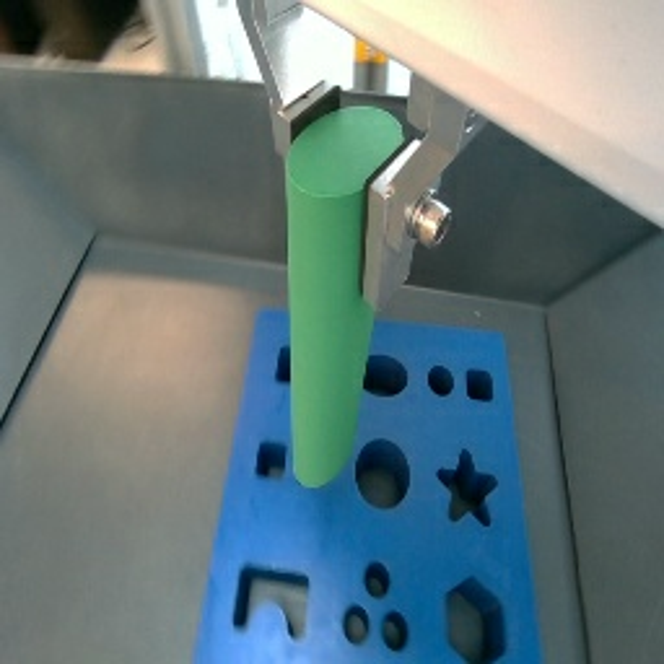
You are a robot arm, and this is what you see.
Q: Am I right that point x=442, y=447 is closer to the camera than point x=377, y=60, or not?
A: yes
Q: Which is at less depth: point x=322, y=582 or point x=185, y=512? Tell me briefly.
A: The closer one is point x=322, y=582.
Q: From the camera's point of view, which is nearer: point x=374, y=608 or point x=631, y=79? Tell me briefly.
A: The closer one is point x=631, y=79.
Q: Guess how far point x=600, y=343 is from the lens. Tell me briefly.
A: Estimated at 14.6 in.
